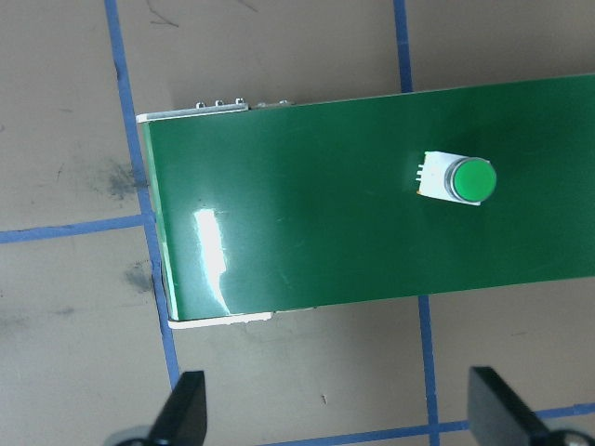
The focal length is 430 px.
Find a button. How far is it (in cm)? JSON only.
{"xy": [459, 178], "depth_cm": 26.8}
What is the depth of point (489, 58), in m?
0.371
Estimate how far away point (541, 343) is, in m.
0.408
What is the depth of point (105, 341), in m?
0.403
